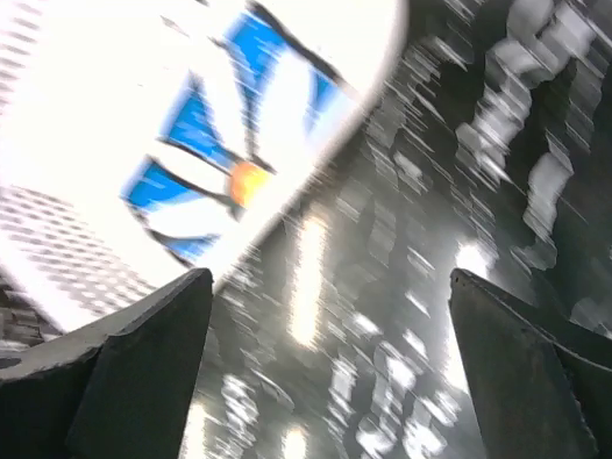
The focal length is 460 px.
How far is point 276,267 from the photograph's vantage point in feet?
1.262

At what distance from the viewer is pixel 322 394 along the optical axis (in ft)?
1.304

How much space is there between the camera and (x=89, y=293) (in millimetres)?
377

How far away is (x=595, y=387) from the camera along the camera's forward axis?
64 millimetres

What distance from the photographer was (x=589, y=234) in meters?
0.289

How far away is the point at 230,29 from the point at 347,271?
0.661ft

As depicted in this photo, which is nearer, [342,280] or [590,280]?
[590,280]

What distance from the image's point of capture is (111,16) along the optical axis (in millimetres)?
367

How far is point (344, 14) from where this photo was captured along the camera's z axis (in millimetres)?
302

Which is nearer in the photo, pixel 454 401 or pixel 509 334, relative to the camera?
pixel 509 334

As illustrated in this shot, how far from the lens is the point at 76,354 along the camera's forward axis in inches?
3.17

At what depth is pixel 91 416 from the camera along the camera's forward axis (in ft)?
0.258

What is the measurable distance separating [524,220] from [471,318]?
0.210 meters

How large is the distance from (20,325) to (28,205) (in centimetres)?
19.9

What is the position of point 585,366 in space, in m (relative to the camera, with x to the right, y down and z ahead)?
(0.043, 0.021, 0.067)

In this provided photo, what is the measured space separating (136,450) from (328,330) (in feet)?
0.957

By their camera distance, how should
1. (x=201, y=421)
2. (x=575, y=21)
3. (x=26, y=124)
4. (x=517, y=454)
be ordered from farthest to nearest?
(x=201, y=421), (x=26, y=124), (x=575, y=21), (x=517, y=454)

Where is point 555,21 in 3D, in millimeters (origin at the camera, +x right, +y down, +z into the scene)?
(155, -129, 268)

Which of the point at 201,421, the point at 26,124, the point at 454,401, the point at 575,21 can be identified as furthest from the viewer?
the point at 201,421

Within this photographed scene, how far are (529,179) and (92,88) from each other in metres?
0.348

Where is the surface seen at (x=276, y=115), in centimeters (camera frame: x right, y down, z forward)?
(-2.1, -8.3, 33.0)

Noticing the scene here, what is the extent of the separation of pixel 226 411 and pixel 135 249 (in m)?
0.177

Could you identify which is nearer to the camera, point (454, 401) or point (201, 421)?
point (454, 401)
